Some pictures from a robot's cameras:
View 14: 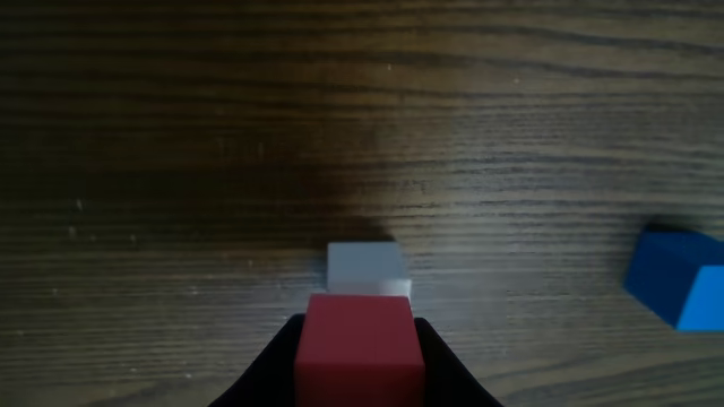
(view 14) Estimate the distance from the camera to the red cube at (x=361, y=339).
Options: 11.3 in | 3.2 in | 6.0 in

3.2 in

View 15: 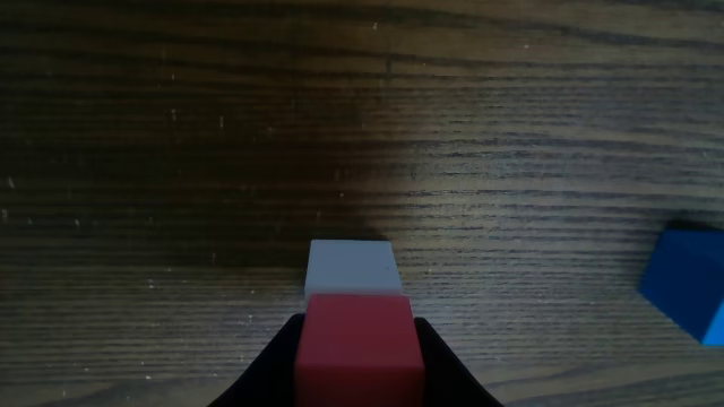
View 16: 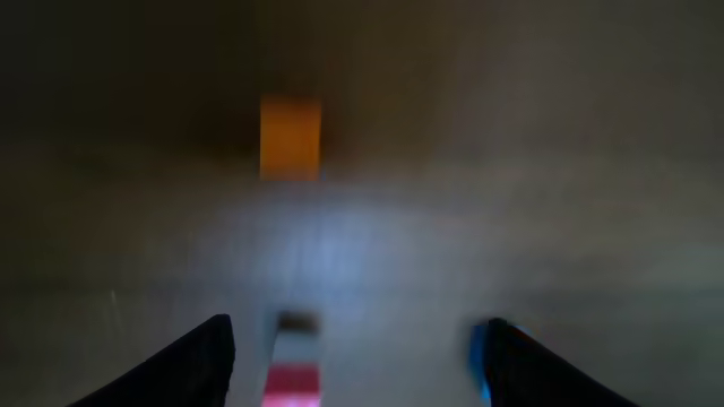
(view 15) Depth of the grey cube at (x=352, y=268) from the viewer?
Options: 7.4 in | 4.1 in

4.1 in

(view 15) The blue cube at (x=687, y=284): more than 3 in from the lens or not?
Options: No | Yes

Yes

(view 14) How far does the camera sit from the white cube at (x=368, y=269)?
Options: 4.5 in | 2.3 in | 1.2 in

4.5 in

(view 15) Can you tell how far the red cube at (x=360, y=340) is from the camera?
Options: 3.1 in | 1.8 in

3.1 in

